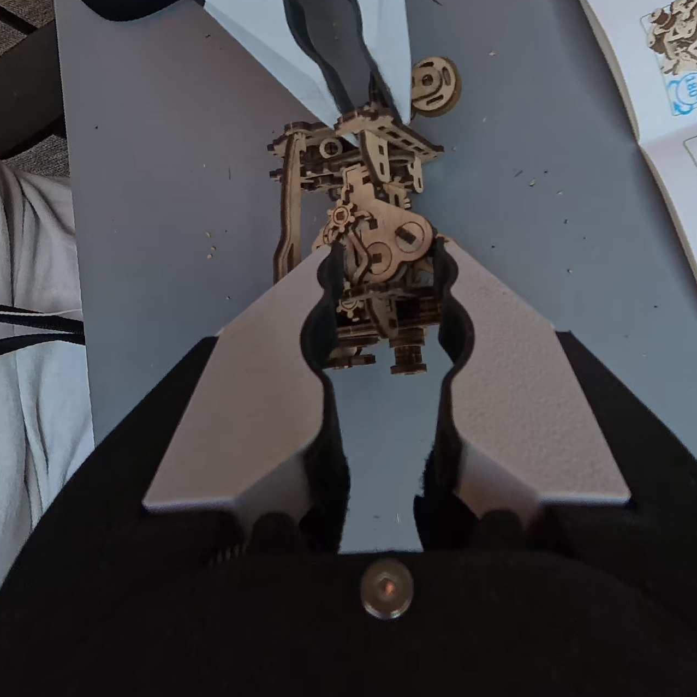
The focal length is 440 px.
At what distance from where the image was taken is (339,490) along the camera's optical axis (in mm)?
221

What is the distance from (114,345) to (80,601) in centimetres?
23.2

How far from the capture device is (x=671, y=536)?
5.9 centimetres

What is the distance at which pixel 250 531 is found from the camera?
0.071 m

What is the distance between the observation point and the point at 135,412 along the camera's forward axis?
84 millimetres

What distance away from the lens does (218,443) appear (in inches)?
3.03

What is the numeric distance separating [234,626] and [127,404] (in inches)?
9.43

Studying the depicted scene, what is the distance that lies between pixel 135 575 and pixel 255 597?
0.058 feet

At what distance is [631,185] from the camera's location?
16.2cm

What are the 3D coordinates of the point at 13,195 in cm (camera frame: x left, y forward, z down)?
(23.1, 32.2, -11.2)

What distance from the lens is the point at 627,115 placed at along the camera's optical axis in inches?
6.28

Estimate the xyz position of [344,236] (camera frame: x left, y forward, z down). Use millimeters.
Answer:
(0, 148, -40)

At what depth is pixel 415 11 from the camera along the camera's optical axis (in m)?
0.188

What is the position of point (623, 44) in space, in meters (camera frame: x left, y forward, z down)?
(-0.108, 0.145, -0.120)

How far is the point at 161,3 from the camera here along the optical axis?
23.9 cm
